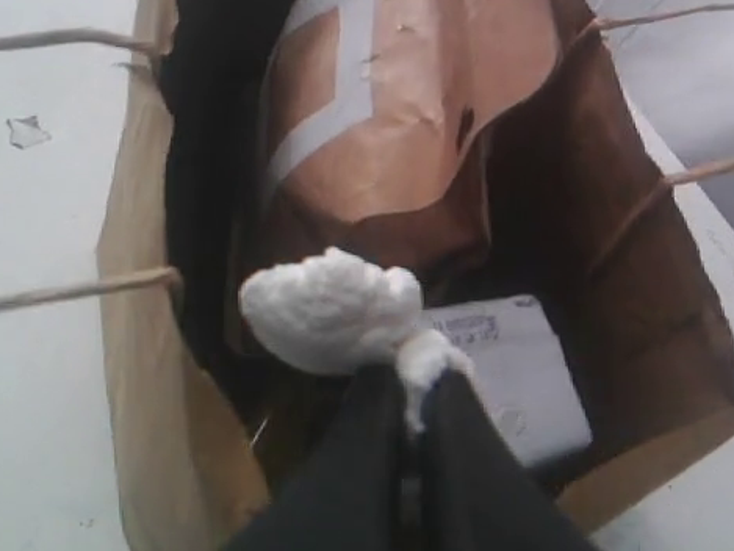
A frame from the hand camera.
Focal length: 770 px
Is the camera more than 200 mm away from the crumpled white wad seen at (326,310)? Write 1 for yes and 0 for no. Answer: 0
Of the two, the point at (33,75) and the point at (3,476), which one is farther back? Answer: point at (33,75)
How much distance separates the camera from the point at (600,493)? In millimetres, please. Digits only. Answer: 189
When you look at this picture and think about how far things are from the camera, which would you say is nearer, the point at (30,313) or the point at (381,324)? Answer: point at (381,324)
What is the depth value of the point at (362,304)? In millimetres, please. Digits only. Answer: 119
